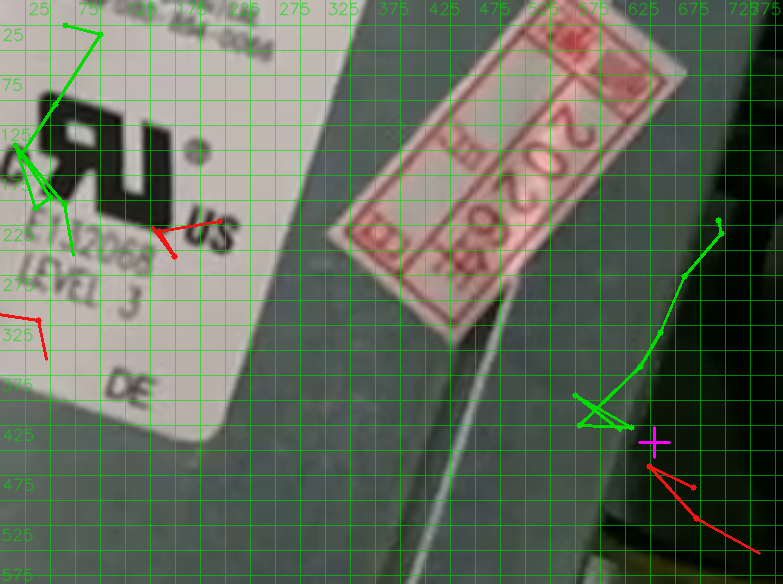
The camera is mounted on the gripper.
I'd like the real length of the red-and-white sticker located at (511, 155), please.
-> 1.5 centimeters
